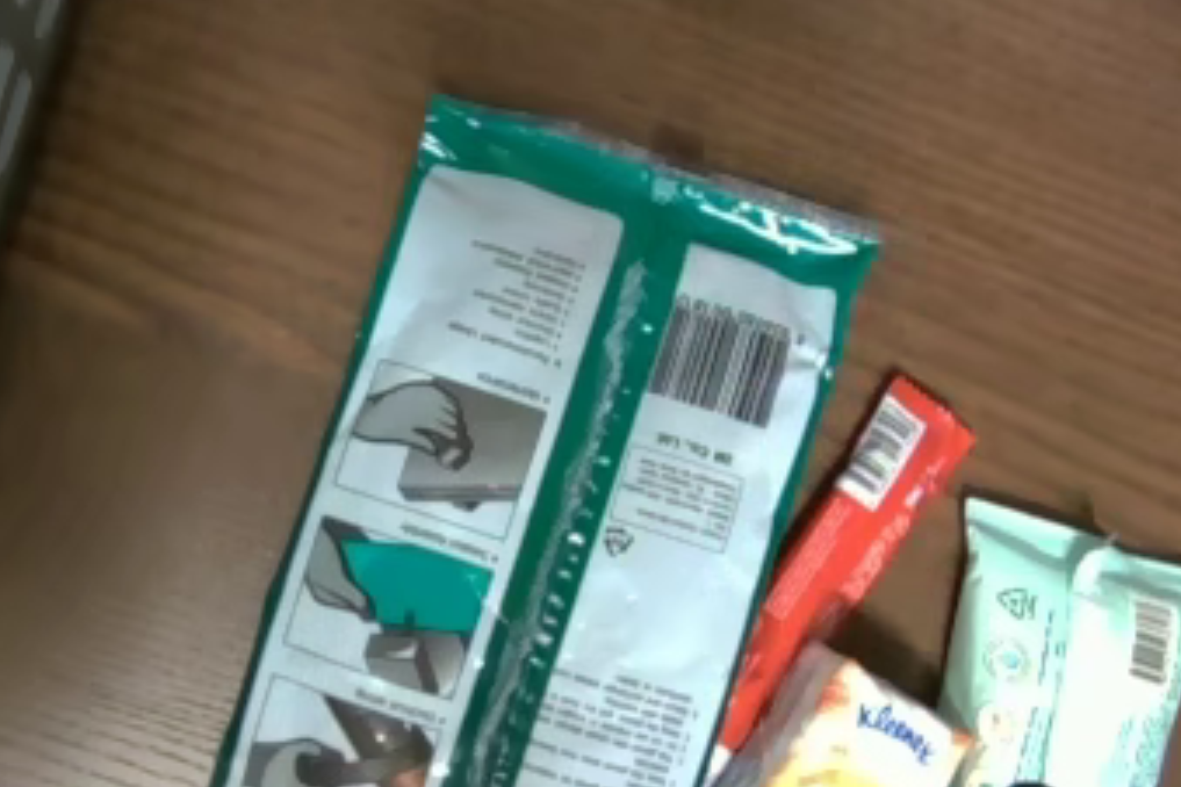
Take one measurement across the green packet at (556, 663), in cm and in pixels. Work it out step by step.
Actual size: about 13.1 cm
Opposite edges: (281, 573), (718, 716)
Size in pixels = sqrt((718 - 281)^2 + (716 - 573)^2) = 460 px
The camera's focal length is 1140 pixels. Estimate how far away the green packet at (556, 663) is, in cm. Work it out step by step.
Depth = focal length * actual size / size in pixels = 1140 * 13.1 / 460 = 32.5 cm
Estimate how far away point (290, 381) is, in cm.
33.7
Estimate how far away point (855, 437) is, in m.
0.345
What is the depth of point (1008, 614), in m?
0.332
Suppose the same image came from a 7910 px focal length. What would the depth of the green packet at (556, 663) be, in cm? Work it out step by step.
Depth = focal length * actual size / size in pixels = 7910 * 13.1 / 460 = 225.3 cm
